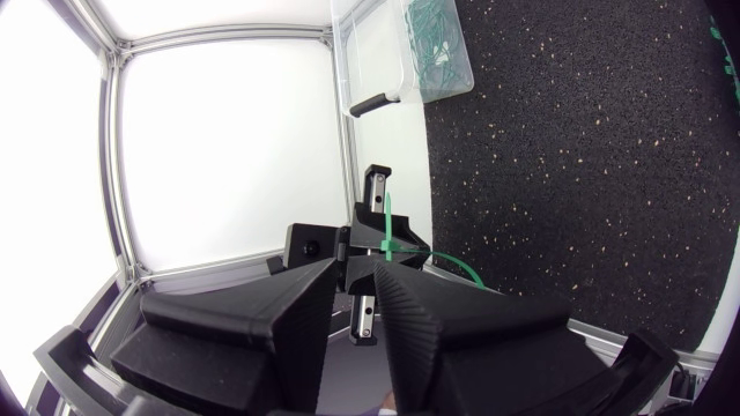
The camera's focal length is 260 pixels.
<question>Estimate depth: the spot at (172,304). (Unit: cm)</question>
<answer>3.7</answer>
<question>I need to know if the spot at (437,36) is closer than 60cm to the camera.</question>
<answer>Yes.</answer>
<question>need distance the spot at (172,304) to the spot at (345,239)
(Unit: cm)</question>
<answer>19.7</answer>
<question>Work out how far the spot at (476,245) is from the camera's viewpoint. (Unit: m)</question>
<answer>0.446</answer>
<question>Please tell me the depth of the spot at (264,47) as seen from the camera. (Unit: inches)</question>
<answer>27.6</answer>
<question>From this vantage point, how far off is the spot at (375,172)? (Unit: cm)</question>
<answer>24.2</answer>
